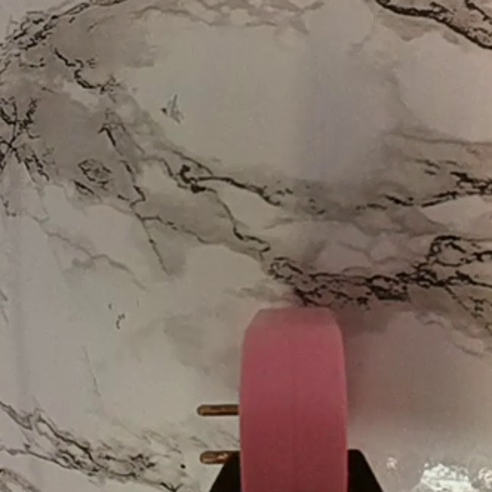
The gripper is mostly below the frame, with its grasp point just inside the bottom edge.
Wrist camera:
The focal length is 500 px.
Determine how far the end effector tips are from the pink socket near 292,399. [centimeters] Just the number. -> 3.3
